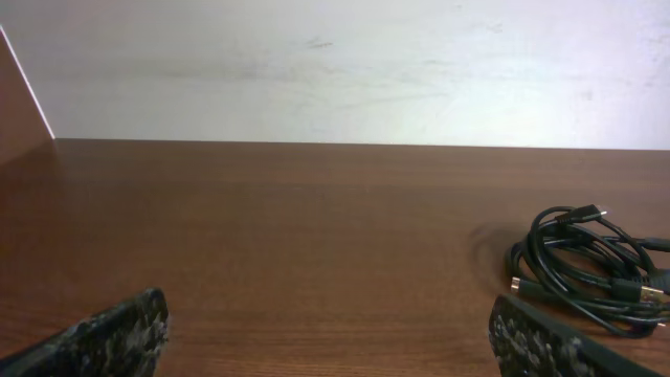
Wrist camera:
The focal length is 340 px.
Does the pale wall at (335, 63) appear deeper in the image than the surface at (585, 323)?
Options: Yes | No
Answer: Yes
